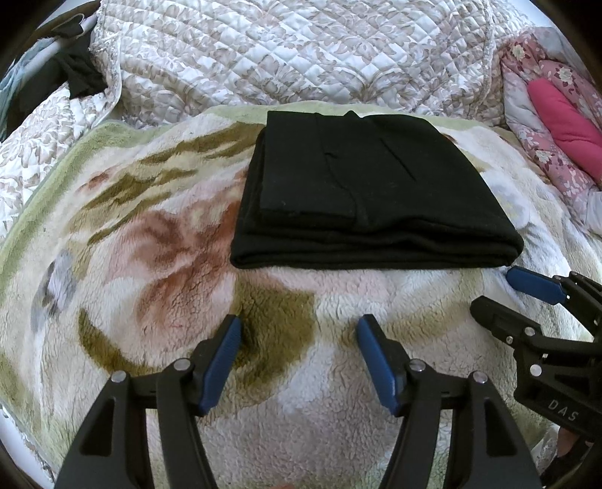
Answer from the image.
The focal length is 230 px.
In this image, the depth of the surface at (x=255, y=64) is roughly 27.6 cm.
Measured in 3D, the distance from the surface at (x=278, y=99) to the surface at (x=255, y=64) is 7.8 cm.
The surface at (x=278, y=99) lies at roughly 32.8 cm from the camera.
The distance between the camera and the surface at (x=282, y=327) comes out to 11.5 cm.
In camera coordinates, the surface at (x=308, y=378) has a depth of 9.9 cm.
